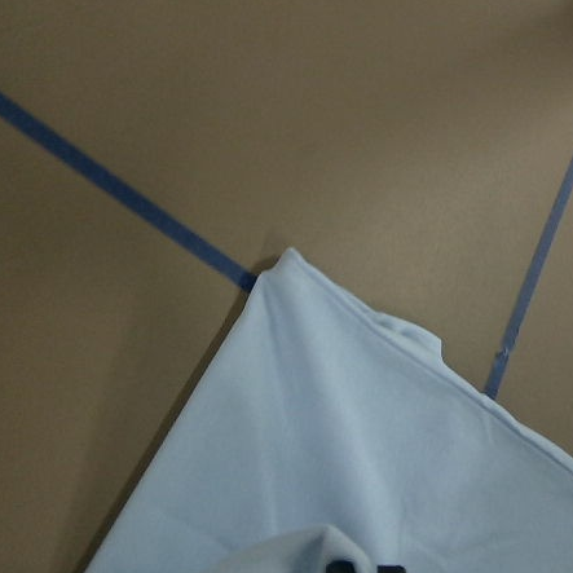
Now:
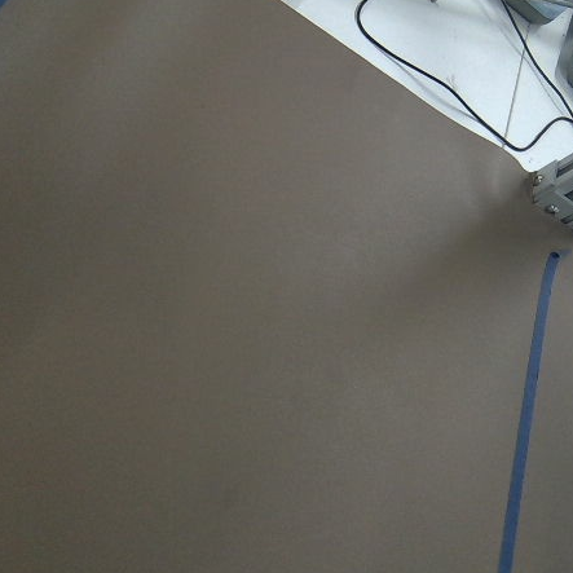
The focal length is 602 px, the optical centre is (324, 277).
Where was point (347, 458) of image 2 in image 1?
[404, 254]
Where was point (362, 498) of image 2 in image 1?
[415, 293]
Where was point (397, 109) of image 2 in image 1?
out of view
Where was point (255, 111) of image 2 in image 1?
out of view
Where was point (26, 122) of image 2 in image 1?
out of view
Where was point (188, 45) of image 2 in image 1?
out of view
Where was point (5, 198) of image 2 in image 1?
out of view
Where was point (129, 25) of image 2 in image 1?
out of view
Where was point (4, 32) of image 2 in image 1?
out of view
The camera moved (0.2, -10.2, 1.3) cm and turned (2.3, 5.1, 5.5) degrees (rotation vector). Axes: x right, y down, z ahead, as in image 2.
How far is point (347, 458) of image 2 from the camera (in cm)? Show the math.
In image 1: (404, 254)
Lens distortion: small
Without the rotation = (404, 254) rotated by (-2.3, -5.1, -5.5) degrees = (349, 273)
Shift in y = 273 - 458 = -185 px
Pixels from centre = 273 - 277 = -4 px
Depth = (focal length * move down - pixels from centre * move ahead) / shift = (602 * (-10.2) - (-4) * 1.3) / (-185) = (-6140.4 - (-5.2)) / (-185) = -6135.2 / (-185) = 33.2 cm
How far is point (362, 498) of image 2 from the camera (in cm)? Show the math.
In image 1: (415, 293)
Lens distortion: small
Without the rotation = (415, 293) rotated by (-2.3, -5.1, -5.5) degrees = (363, 311)
Shift in y = 311 - 498 = -187 px
Pixels from centre = 311 - 277 = 34 px
Depth = (focal length * move down - pixels from centre * move ahead) / shift = (602 * (-10.2) - 34 * 1.3) / (-187) = (-6140.4 - 44.2) / (-187) = -6184.6 / (-187) = 33.1 cm
